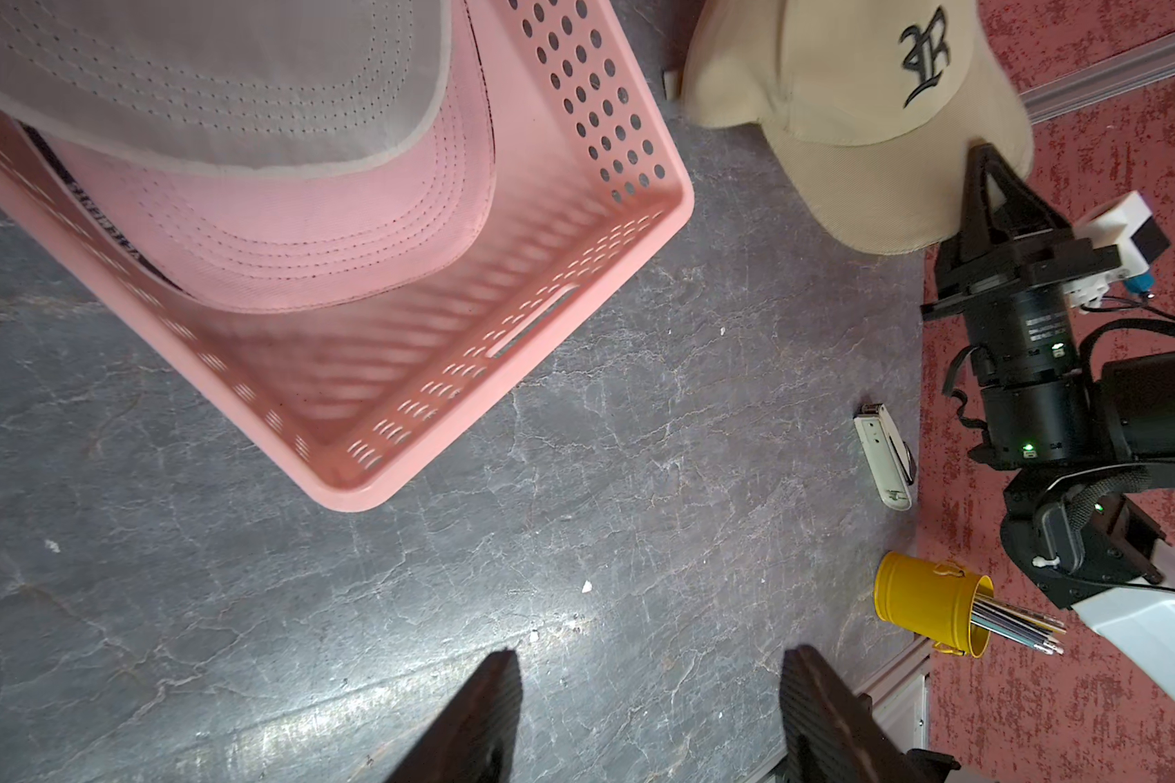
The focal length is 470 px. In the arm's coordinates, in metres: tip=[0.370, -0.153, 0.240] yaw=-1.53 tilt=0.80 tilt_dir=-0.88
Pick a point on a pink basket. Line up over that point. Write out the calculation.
Pink basket: pixel (354, 387)
Where the gripper would land: (404, 494)
Error right in the picture ≈ -0.025 m
Error up in the picture ≈ 0.058 m
Picture right, in the arm's axes = (cos(yaw), sin(yaw)) = (cos(-1.53), sin(-1.53)) = (0.041, -0.999)
Picture up, in the arm's axes = (-sin(yaw), cos(yaw)) = (0.999, 0.041)
Move = error right * picture right + error up * picture up = -0.025 * (0.041, -0.999) + 0.058 * (0.999, 0.041) = (0.057, 0.027) m
Goal = tip + move = (0.370, -0.153) + (0.057, 0.027) = (0.427, -0.126) m
Distance to move = sqrt(0.057^2 + 0.027^2) = 0.063 m
Lined up before the move (within 0.02 m)? 0.063 >= 0.02, so no
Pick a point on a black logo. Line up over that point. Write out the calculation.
Black logo: pixel (930, 39)
Where the gripper would land: (404, 494)
Error right in the picture ≈ 0.268 m
Error up in the picture ≈ 0.263 m
Picture right, in the arm's axes = (cos(yaw), sin(yaw)) = (cos(-1.53), sin(-1.53)) = (0.041, -0.999)
Picture up, in the arm's axes = (-sin(yaw), cos(yaw)) = (0.999, 0.041)
Move = error right * picture right + error up * picture up = 0.268 * (0.041, -0.999) + 0.263 * (0.999, 0.041) = (0.274, -0.257) m
Goal = tip + move = (0.370, -0.153) + (0.274, -0.257) = (0.644, -0.410) m
Distance to move = sqrt(0.274^2 + (-0.257)^2) = 0.376 m
Lined up before the move (within 0.02 m)? 0.376 >= 0.02, so no
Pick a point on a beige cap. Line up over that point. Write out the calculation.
Beige cap: pixel (870, 83)
Where the gripper would land: (404, 494)
Error right in the picture ≈ 0.255 m
Error up in the picture ≈ 0.249 m
Picture right, in the arm's axes = (cos(yaw), sin(yaw)) = (cos(-1.53), sin(-1.53)) = (0.041, -0.999)
Picture up, in the arm's axes = (-sin(yaw), cos(yaw)) = (0.999, 0.041)
Move = error right * picture right + error up * picture up = 0.255 * (0.041, -0.999) + 0.249 * (0.999, 0.041) = (0.259, -0.245) m
Goal = tip + move = (0.370, -0.153) + (0.259, -0.245) = (0.629, -0.398) m
Distance to move = sqrt(0.259^2 + (-0.245)^2) = 0.357 m
Lined up before the move (within 0.02 m)? 0.357 >= 0.02, so no
